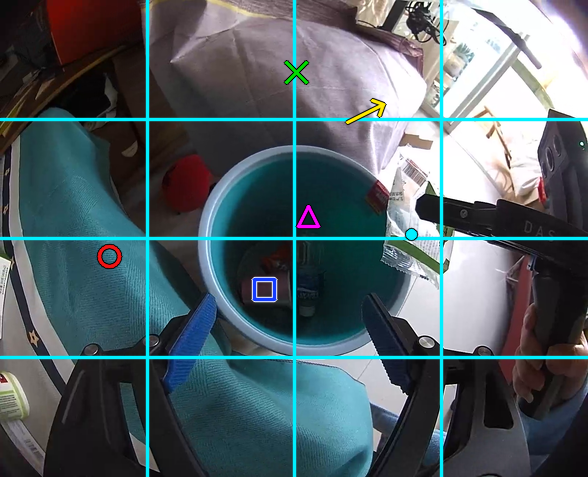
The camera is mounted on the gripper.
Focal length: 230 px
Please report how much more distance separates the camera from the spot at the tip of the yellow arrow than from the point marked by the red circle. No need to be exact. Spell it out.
Fifteen centimetres.
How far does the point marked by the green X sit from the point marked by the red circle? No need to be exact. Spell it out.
Thirty-one centimetres.
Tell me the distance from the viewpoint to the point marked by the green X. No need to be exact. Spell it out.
Twenty-five centimetres.
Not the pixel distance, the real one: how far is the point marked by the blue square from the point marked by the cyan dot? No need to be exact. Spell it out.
Twenty-eight centimetres.
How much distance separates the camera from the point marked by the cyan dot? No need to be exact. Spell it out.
Fourteen centimetres.
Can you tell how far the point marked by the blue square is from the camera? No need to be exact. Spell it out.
Thirty-eight centimetres.
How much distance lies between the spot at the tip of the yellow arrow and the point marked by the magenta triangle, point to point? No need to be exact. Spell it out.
Twenty-three centimetres.
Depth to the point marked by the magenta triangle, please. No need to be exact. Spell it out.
Thirty-eight centimetres.
